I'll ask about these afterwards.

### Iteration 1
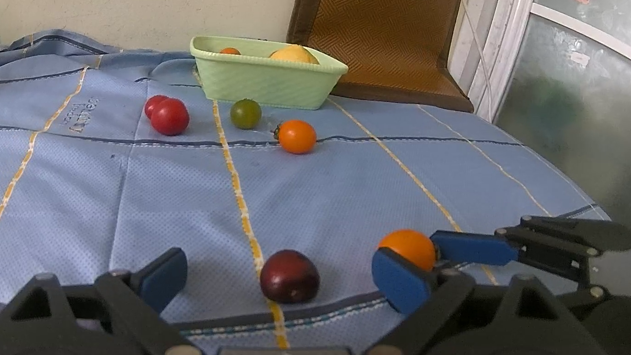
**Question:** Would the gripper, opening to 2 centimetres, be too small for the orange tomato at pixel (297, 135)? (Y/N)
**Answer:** Y

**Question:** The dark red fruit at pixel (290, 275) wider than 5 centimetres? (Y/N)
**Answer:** N

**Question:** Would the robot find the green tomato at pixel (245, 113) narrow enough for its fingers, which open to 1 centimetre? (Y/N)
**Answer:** N

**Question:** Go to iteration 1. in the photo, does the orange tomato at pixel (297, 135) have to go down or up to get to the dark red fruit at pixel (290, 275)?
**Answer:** down


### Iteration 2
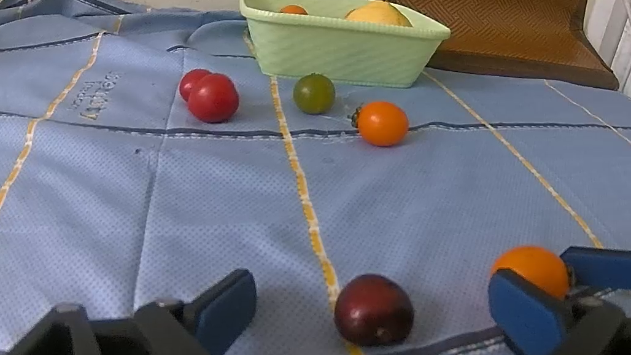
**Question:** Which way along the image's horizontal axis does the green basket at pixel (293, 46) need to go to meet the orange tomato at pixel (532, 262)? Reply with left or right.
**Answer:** right

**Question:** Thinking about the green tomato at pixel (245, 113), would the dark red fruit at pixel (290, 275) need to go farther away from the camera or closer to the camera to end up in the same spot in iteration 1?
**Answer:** farther

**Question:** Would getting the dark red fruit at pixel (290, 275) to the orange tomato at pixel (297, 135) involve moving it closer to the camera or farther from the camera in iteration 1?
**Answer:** farther

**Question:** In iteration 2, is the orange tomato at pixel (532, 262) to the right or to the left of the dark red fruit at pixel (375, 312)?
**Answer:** right

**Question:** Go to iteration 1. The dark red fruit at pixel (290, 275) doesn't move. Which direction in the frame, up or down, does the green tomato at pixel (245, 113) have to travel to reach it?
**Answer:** down

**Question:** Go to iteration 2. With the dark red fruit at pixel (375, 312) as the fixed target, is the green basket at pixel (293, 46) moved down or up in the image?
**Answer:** down

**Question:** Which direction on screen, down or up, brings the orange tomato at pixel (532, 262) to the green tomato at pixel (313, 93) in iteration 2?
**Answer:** up

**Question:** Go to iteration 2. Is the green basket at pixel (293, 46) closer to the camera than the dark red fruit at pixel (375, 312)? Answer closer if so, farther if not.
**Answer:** farther

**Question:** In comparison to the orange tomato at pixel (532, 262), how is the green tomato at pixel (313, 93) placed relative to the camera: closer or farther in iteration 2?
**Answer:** farther

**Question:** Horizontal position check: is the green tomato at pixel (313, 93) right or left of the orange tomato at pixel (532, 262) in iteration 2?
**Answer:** left

